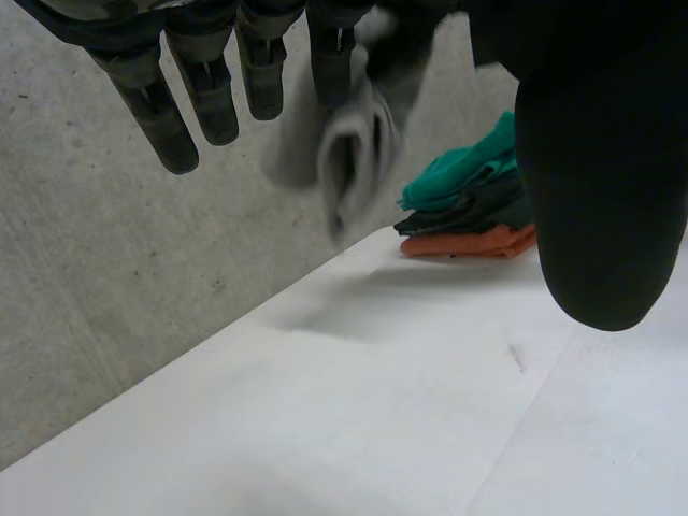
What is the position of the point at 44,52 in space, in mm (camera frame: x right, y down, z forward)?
(-407, -284, 567)

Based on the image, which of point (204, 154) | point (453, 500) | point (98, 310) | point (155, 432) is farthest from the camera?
point (204, 154)

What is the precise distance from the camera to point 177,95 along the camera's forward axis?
68.7 centimetres

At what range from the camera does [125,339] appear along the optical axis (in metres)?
0.636

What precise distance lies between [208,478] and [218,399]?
0.439 feet

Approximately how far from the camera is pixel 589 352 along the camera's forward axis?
37.0 cm

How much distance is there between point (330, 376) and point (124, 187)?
0.431m

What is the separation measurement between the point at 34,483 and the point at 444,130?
115.8 centimetres

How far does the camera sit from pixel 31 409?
55.7cm

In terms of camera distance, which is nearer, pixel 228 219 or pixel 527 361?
pixel 527 361

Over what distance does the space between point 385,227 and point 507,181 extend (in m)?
0.486

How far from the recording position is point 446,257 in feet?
2.244

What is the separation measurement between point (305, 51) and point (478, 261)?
565mm

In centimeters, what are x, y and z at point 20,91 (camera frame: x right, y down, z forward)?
(-42.5, -22.3, 54.9)

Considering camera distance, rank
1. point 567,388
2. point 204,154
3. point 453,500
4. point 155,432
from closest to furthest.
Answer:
1. point 453,500
2. point 567,388
3. point 155,432
4. point 204,154

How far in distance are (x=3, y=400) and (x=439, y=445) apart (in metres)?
0.553

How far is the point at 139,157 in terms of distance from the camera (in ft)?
2.129

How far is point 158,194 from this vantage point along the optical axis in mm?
669

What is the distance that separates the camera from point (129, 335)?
0.640 metres

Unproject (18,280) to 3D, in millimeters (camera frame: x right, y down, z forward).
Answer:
(-427, 24, 548)

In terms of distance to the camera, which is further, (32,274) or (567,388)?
(32,274)

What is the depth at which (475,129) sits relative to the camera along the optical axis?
1325 millimetres

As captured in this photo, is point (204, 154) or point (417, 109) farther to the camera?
point (417, 109)
